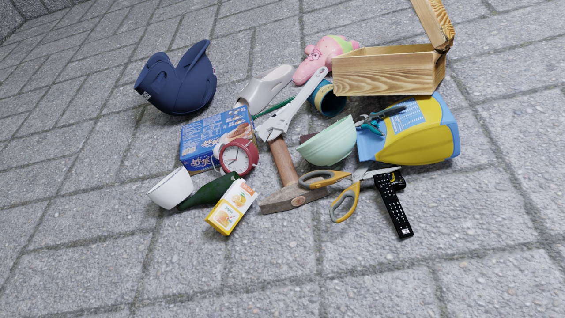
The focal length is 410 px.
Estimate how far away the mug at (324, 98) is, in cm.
113.3
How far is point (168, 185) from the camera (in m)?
0.982
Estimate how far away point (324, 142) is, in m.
0.900
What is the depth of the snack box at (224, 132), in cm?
113.3
